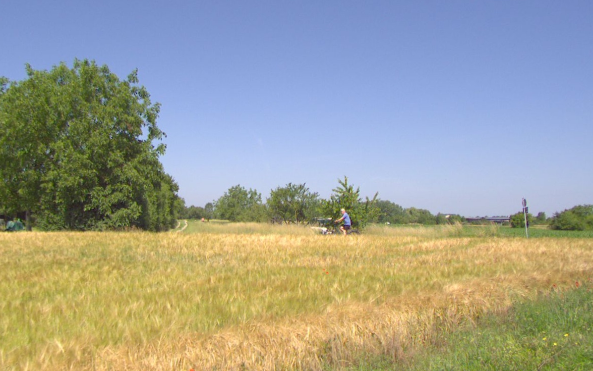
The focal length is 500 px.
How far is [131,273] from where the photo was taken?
1268 centimetres

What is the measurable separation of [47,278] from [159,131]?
19966 mm

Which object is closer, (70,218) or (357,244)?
(357,244)

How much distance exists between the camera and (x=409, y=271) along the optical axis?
504 inches

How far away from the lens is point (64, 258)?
14.3 metres

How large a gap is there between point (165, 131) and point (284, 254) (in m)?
17.1

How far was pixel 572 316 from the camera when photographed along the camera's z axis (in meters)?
6.96

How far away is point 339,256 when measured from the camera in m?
16.5

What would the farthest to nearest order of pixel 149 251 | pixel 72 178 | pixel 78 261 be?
pixel 72 178
pixel 149 251
pixel 78 261

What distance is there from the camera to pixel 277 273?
42.7ft

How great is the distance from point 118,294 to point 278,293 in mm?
3171

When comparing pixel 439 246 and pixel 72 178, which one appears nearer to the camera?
pixel 439 246

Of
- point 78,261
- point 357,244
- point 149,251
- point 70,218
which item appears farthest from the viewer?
point 70,218

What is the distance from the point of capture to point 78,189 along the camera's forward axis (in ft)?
85.6

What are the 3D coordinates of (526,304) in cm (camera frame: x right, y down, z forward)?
(322, 164, 758)

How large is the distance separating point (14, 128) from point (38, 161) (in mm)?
6526

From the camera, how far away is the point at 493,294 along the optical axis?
28.0 ft

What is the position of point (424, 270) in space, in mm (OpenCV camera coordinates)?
(3183, 2085, 13109)

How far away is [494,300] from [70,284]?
8.65 m

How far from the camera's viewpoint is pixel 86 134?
3043 centimetres

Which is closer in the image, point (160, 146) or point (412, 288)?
point (412, 288)

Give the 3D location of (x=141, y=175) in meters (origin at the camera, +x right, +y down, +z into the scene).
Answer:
(-9.20, -0.62, 28.88)

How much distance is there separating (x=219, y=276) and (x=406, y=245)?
9.36 meters
